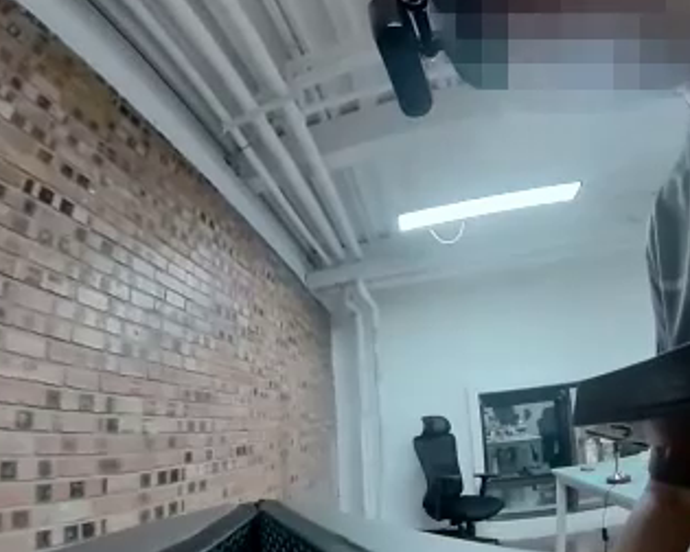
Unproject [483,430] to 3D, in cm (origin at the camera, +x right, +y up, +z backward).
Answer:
(138.1, -142.7, -297.0)

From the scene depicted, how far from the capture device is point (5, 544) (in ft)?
1.080

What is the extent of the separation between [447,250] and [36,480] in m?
3.004

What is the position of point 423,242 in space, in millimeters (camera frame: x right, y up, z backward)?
(693, 302, -2986)

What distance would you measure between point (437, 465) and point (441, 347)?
1.131 m

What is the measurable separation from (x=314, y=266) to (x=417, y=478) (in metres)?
2.248

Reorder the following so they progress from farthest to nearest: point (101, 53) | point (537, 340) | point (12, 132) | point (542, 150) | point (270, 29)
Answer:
1. point (537, 340)
2. point (542, 150)
3. point (270, 29)
4. point (101, 53)
5. point (12, 132)

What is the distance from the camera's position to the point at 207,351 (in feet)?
4.288

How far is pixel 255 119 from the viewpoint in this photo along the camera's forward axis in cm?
149.7

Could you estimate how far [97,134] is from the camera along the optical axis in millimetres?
923

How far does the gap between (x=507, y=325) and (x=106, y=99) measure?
3.529 metres

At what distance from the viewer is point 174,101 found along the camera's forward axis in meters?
1.432

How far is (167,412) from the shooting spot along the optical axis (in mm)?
985

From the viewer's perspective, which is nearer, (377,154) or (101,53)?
(101,53)

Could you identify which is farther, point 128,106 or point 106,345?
point 128,106

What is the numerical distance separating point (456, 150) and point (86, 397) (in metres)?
2.617

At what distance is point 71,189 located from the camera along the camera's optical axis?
2.573ft

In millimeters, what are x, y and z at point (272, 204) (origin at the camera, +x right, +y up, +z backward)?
(-519, 537, -2413)

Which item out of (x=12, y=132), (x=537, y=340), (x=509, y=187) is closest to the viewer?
(x=12, y=132)

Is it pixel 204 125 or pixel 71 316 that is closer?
pixel 71 316

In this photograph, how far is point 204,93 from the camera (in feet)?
4.344

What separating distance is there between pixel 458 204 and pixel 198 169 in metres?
1.538

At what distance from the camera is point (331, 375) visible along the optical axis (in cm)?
329.6
